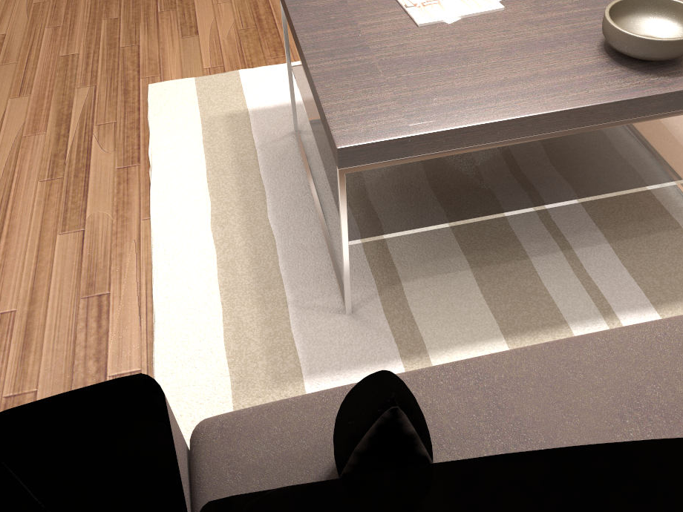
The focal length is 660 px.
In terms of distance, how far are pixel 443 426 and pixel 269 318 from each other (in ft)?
2.98

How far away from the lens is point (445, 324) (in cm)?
172

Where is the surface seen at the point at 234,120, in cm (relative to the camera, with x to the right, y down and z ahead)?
(-39, -49, 239)

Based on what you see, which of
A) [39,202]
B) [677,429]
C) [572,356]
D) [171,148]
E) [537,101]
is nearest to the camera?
[677,429]

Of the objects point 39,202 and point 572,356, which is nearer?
point 572,356

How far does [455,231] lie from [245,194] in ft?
2.22

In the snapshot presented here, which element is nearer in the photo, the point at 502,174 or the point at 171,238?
the point at 502,174

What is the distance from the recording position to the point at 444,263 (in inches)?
73.4

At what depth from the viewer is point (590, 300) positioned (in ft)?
5.77

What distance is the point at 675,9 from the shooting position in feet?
5.14

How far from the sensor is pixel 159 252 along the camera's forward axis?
1.94 m

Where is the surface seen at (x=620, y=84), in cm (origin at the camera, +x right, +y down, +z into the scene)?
(62, -38, 147)

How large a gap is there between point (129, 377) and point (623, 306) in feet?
4.40

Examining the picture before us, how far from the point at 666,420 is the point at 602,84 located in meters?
0.84

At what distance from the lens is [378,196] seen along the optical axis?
168 centimetres

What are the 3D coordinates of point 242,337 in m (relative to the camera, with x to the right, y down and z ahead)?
(-0.26, 0.21, 1.71)

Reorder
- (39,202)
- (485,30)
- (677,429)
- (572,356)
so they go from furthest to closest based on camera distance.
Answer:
(39,202) → (485,30) → (572,356) → (677,429)

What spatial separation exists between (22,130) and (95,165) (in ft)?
1.32

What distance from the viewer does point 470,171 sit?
1731 millimetres

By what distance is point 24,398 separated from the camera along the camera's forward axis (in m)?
1.62

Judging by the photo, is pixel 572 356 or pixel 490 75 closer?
pixel 572 356

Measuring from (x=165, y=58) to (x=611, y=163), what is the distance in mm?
1853

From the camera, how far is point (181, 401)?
1.60 meters
